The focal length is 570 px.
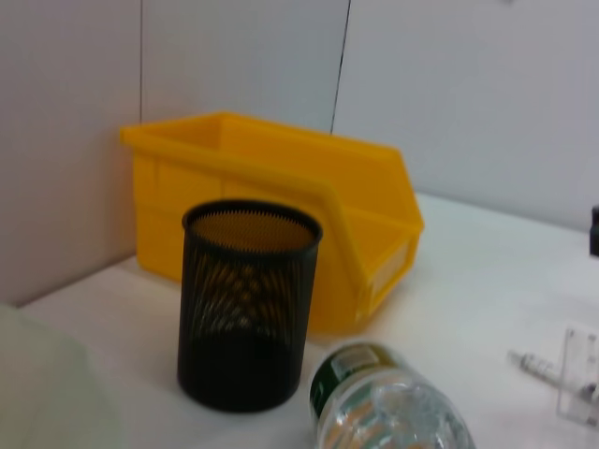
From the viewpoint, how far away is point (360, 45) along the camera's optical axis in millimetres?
789

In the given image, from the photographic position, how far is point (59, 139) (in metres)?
0.413

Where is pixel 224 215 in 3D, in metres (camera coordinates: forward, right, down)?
(0.364, -0.044, -0.007)

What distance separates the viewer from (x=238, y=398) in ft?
1.091

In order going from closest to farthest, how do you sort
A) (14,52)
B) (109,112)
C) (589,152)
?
(14,52) < (109,112) < (589,152)

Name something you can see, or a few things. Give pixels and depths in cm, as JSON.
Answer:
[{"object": "yellow bin", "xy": [282, 187], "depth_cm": 38.6}]

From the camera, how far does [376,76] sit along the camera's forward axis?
0.791 meters

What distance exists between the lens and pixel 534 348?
0.443 meters

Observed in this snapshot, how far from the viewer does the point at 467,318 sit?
47.5cm

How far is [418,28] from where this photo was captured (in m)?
0.751

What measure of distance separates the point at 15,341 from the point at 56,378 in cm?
3.3

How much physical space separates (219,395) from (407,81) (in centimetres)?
56.7

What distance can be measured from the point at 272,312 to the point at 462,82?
54.2 cm

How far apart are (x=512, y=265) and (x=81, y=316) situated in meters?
0.419

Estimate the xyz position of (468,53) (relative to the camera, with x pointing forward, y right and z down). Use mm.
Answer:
(735, 223, -222)

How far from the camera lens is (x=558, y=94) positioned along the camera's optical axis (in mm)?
707

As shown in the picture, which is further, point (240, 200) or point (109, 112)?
point (109, 112)

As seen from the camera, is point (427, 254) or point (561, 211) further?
point (561, 211)
